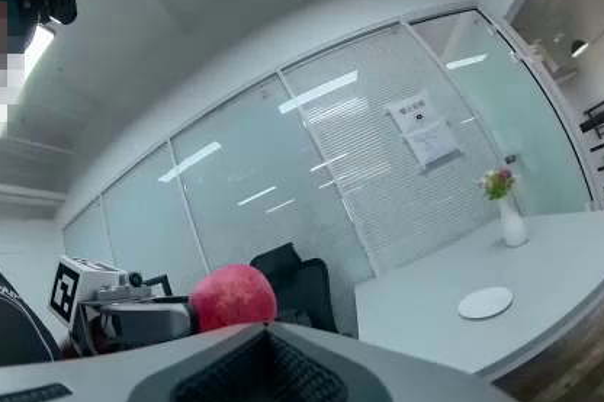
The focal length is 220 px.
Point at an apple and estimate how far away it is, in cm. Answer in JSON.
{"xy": [233, 296], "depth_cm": 16.7}
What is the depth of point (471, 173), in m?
1.14
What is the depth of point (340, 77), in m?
1.42
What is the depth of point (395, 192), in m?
1.28
